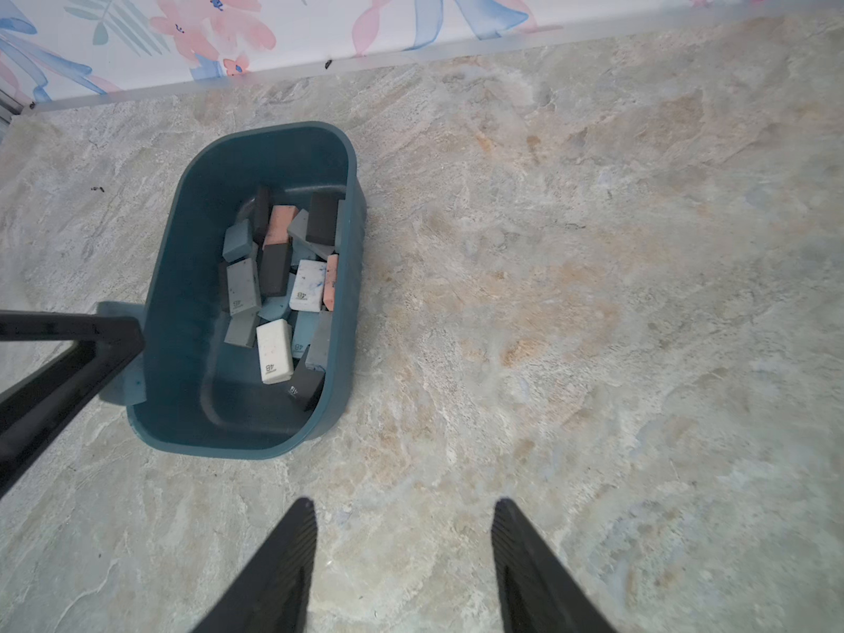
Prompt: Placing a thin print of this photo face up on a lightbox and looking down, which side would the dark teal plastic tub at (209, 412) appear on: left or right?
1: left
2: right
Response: 1: left

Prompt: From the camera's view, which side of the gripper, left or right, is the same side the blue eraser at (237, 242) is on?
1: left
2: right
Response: 1: left

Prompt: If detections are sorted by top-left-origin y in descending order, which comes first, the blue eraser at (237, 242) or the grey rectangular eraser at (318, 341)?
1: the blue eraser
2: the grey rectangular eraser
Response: 2: the grey rectangular eraser

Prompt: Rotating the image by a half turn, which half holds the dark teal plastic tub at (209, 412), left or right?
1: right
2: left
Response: 1: right

